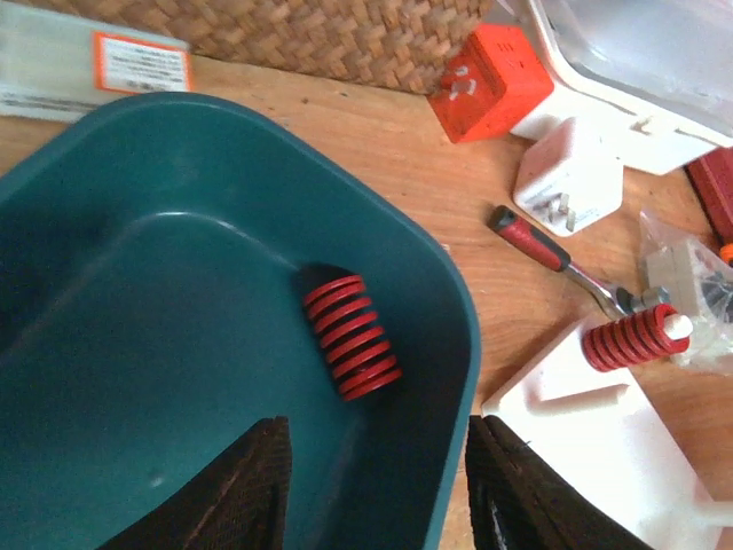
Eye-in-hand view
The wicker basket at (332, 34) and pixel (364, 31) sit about 19 millimeters from each other.
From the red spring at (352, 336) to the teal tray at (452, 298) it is 49 millimeters.
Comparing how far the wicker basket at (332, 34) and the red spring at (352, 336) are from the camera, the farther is the wicker basket.
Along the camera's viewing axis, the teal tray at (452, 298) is 192 millimeters out.
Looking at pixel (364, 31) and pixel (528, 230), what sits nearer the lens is pixel (364, 31).
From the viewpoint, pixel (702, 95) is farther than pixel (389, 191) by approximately 73 millimeters.
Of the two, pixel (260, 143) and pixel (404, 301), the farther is pixel (404, 301).
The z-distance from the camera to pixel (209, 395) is 183 millimeters.
